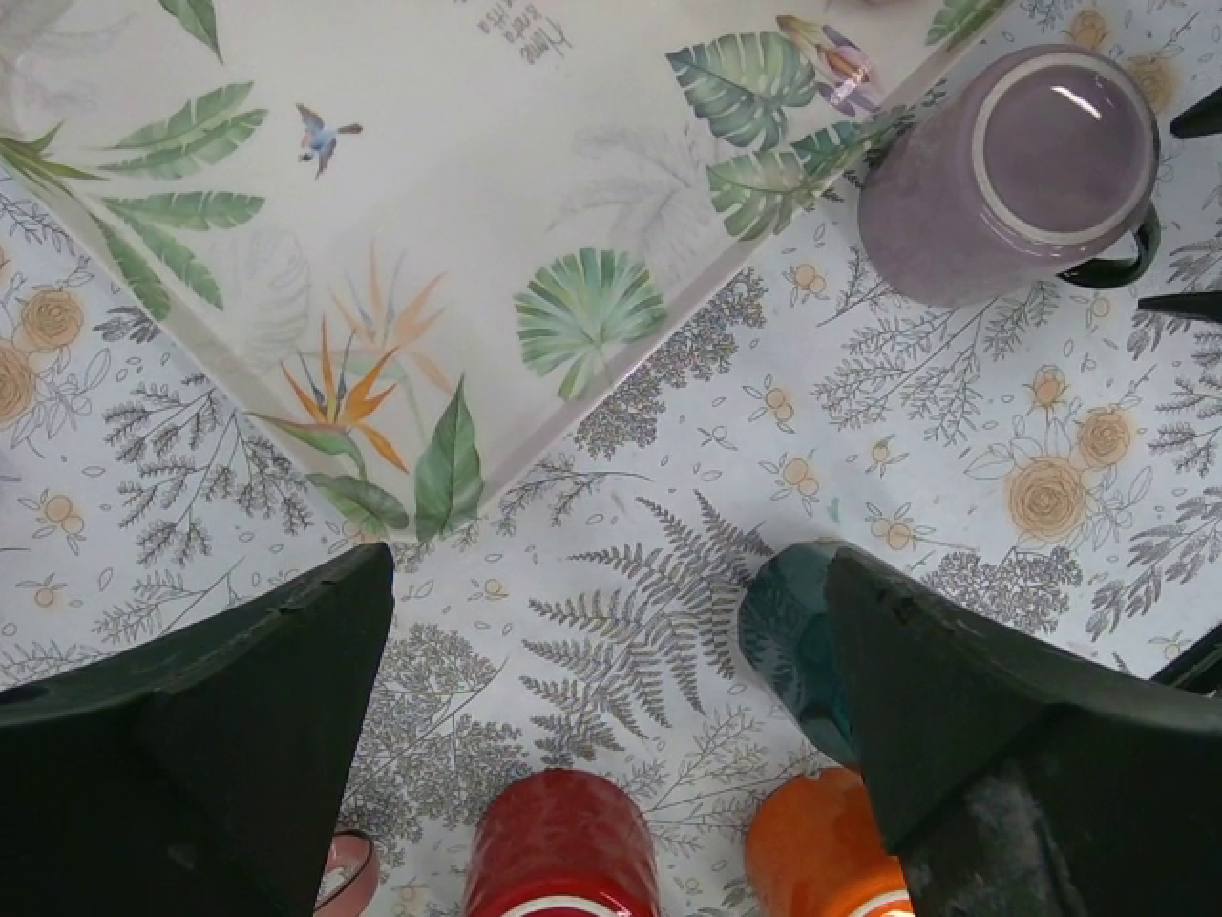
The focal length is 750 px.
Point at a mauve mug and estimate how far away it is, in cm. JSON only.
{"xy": [1028, 172], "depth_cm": 27.3}
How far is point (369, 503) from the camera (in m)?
0.34
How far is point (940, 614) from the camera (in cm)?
10.5
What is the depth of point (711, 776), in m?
0.37
